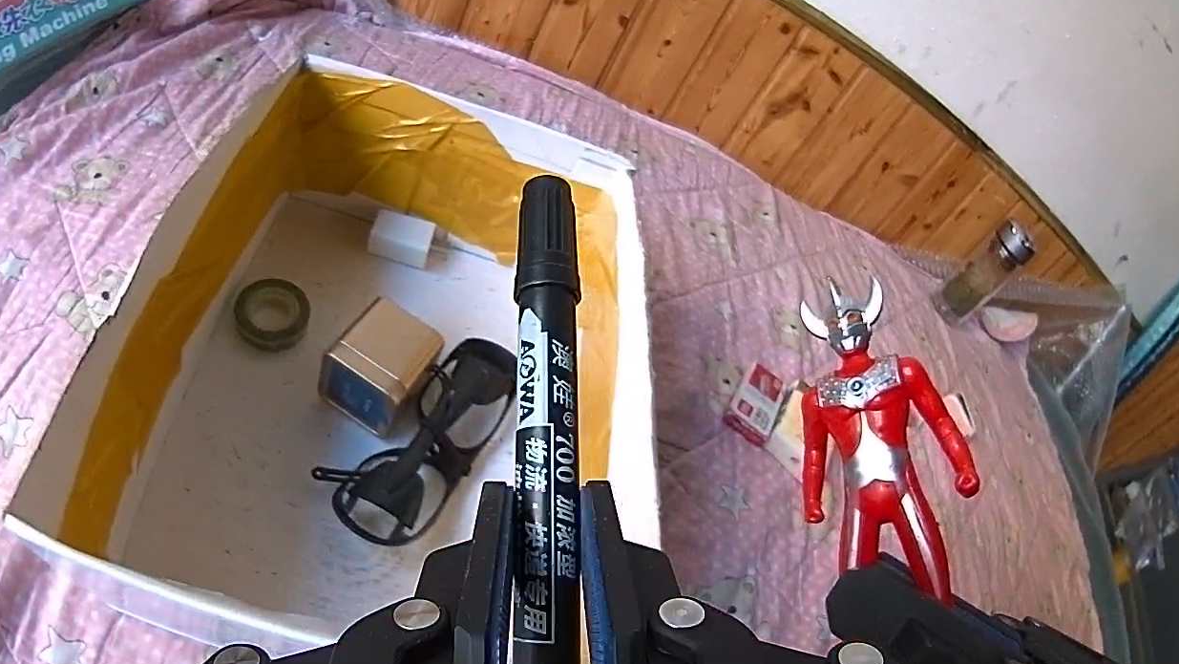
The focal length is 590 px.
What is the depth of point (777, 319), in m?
0.536
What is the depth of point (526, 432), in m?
0.125
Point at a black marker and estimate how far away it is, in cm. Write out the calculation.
Position in the image: (542, 384)
Endpoints: (515, 463), (578, 463)
Apparent size = 578 - 515 = 63 px
True size ≈ 1.3 cm
Depth = focal length × true size / apparent size = 590 × 1.3 / 63 = 12.2 cm
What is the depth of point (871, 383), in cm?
12.4
